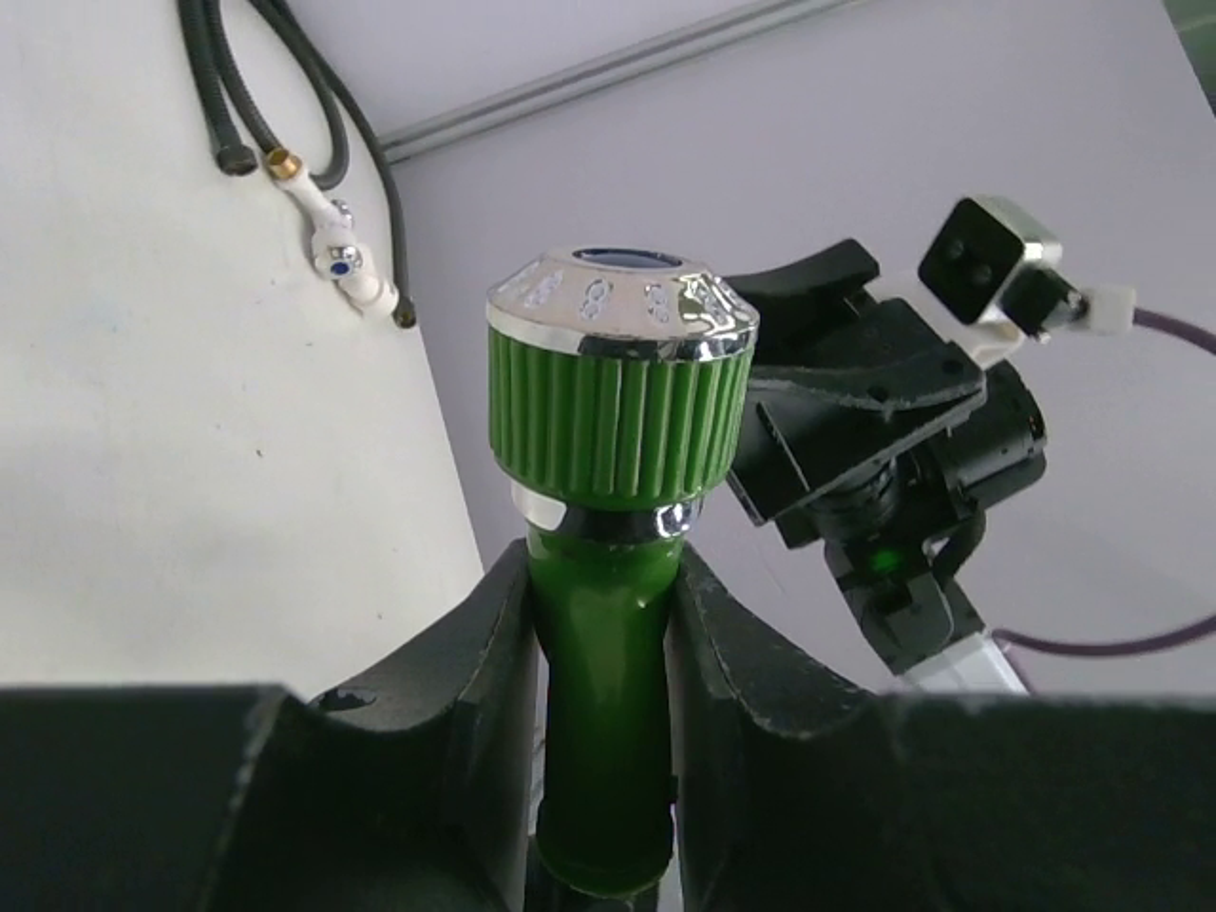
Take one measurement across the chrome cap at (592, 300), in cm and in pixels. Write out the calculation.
Real size ≈ 3.8 cm
Edge pixels: (490, 292), (757, 314)
Apparent size = √((757 − 490)² + (314 − 292)²) = 268 px
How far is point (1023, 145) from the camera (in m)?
0.828
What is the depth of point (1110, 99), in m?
0.819
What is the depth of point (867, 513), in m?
0.360
